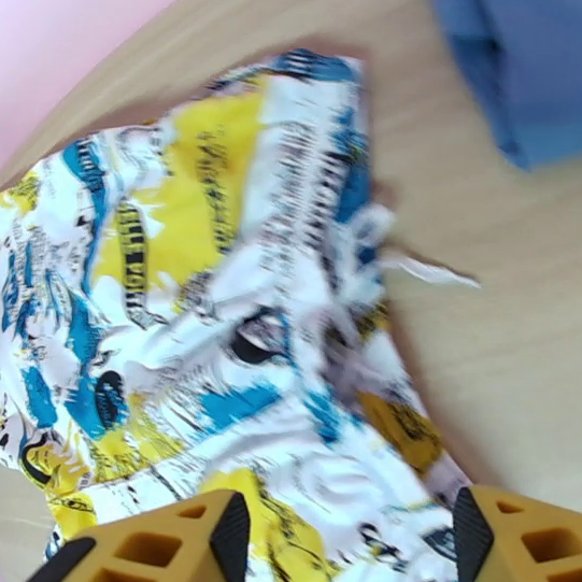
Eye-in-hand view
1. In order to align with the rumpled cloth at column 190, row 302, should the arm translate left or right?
Left.
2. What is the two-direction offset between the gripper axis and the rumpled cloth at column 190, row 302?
Left: 92 mm and down: 40 mm.
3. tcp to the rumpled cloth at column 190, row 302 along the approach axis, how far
~164 mm.
